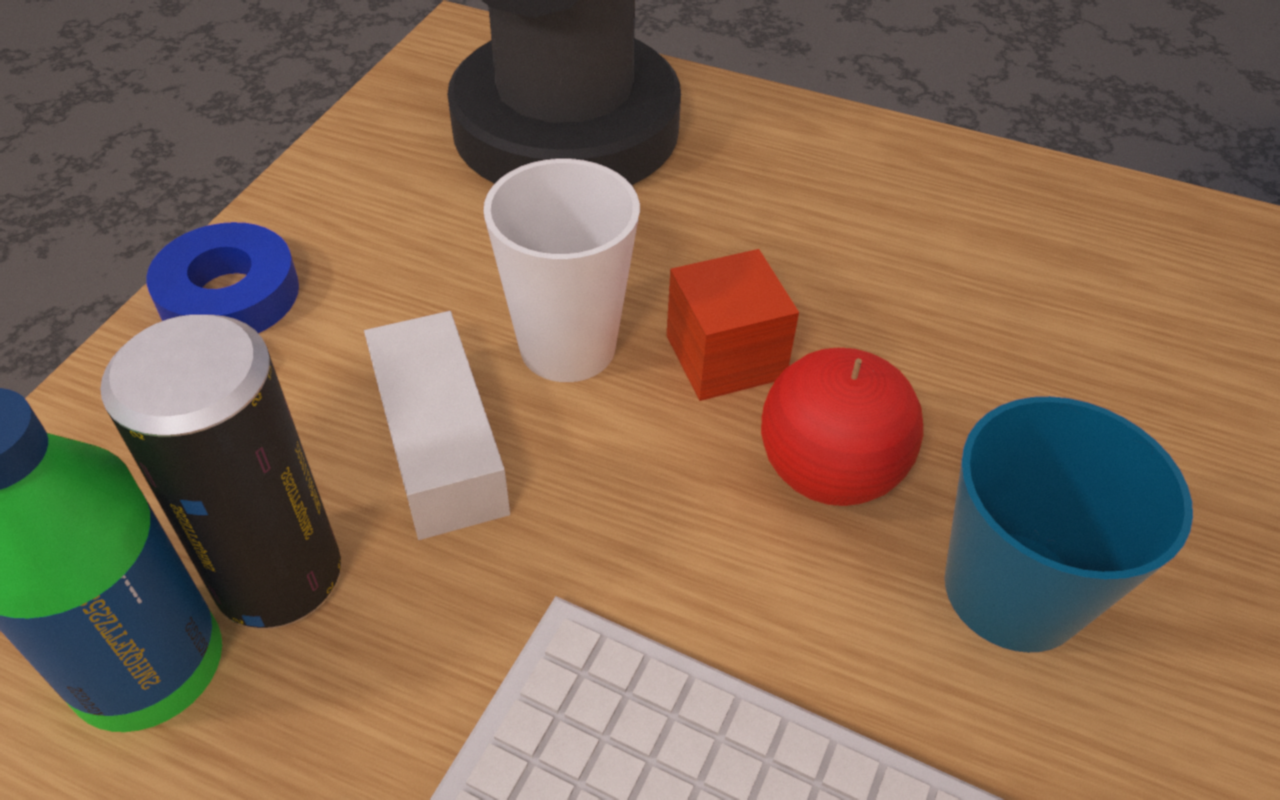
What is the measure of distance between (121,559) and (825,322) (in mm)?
351

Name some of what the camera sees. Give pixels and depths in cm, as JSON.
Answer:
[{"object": "block", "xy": [437, 425], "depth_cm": 45.8}, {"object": "cup", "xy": [563, 288], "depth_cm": 46.3}]

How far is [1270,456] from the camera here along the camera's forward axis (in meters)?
0.502

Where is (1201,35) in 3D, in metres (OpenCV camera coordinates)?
(1.019, -0.662, 1.919)

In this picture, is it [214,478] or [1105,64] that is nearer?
[214,478]

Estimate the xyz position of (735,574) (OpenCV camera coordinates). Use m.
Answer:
(0.041, 0.075, 0.453)

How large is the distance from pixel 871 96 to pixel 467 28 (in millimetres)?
1182

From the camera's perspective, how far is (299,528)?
0.397 meters

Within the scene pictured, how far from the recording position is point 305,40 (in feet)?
6.034

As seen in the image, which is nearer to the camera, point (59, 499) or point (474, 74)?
point (59, 499)

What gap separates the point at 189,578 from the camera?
1.302 ft

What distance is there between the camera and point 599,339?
503 millimetres

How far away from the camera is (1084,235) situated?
1.980 ft

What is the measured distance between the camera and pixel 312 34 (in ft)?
6.077

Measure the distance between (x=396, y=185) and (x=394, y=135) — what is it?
49 mm

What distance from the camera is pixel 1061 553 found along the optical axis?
45.6 centimetres

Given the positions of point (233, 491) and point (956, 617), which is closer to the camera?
point (233, 491)

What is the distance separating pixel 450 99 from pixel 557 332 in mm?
209
